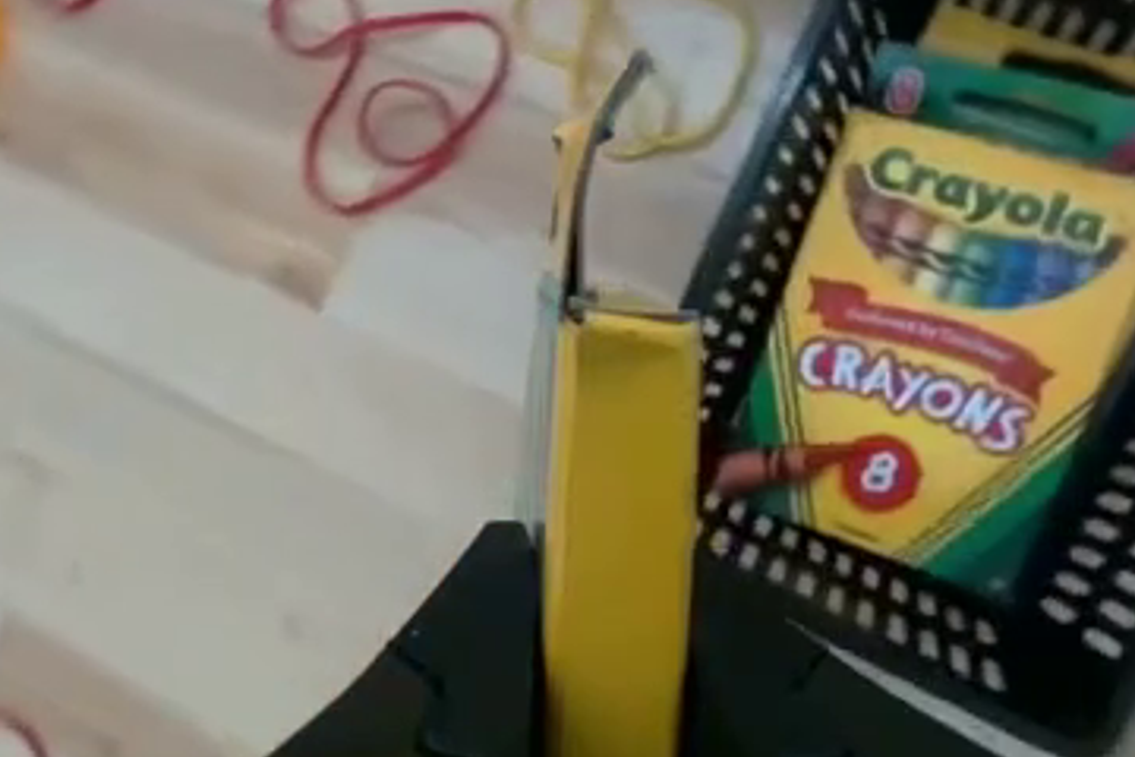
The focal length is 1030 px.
Q: To grasp the yellow crayon box @ <985, 257>, what opening width is needed in cm?
A: 7.0 cm
